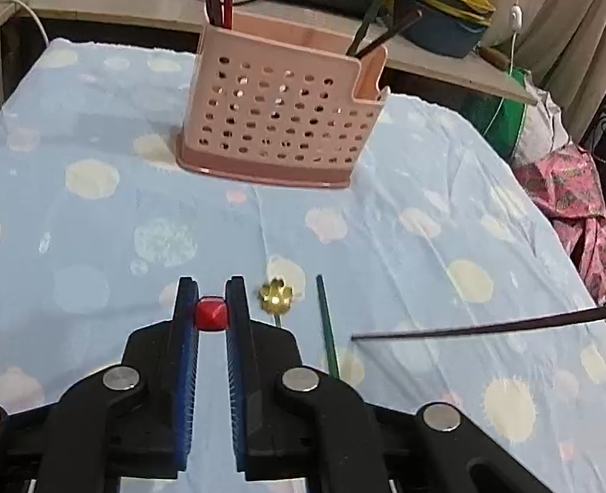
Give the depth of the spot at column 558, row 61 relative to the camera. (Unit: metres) About 1.300 m.
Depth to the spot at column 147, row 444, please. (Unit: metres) About 0.066 m.
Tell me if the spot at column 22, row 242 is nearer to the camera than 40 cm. Yes.
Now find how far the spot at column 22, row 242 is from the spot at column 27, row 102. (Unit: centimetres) About 20.8 cm.
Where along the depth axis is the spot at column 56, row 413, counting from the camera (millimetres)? About 63 mm.
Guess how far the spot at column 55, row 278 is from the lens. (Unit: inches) About 11.5 in.
